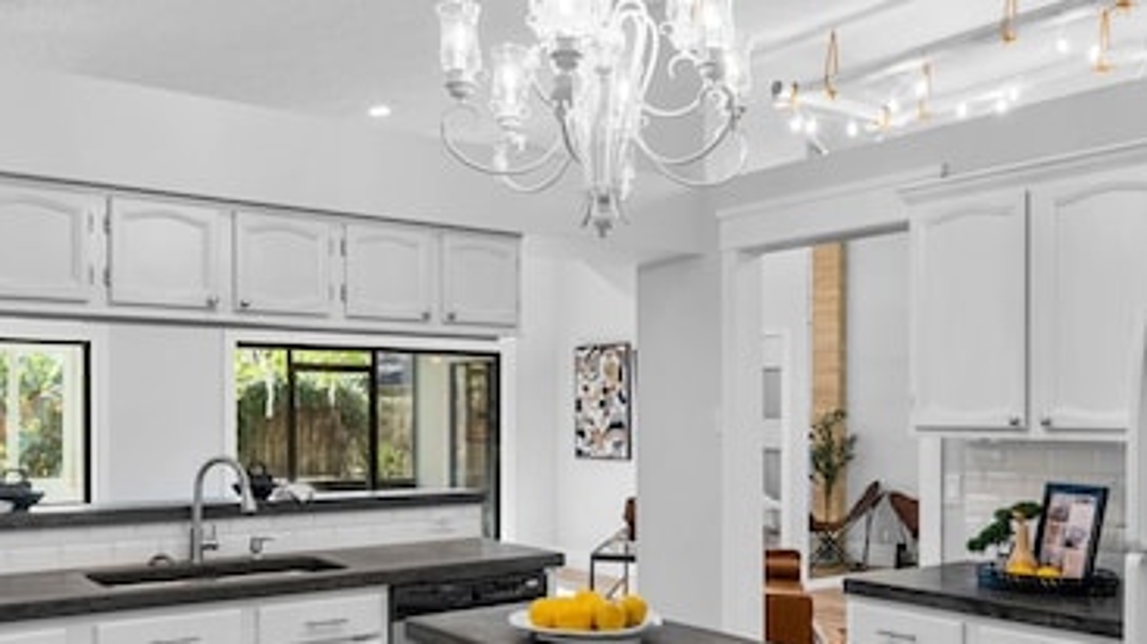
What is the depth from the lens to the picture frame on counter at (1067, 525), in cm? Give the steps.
Edge pixels: (1077, 483), (1063, 578)
Real span across the line of sight ~ 28.3 cm
Span in pixels = sqrt((1077 - 1063)**2 + (578 - 483)**2) = 96 px
Focal length ~ 1140 px
Distance from the camera = focal length * real span / span in pixels = 1140 * 28.3 / 96 = 336.1 cm
